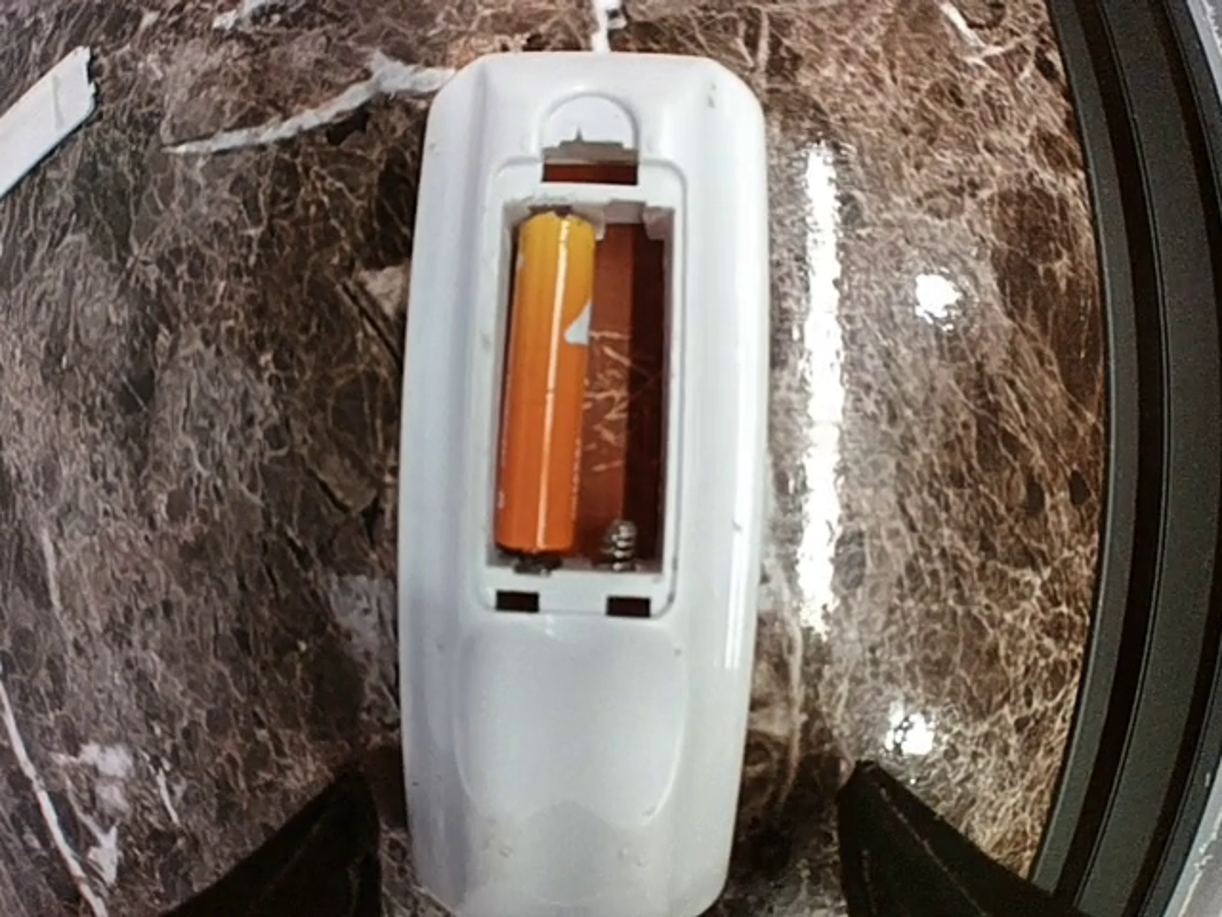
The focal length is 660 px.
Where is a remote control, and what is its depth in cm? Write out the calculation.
Location: (575, 767)
Endpoints: (399, 476), (763, 484)
Span in pixels = sqrt((763 - 399)^2 + (484 - 476)^2) = 364 px
Actual span: about 4.7 cm
Depth = focal length * actual span / span in pixels = 660 * 4.7 / 364 = 8.5 cm
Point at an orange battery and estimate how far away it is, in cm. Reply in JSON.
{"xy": [539, 383], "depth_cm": 7.9}
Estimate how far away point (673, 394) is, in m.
0.08
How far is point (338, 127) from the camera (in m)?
0.10
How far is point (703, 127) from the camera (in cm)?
7.8
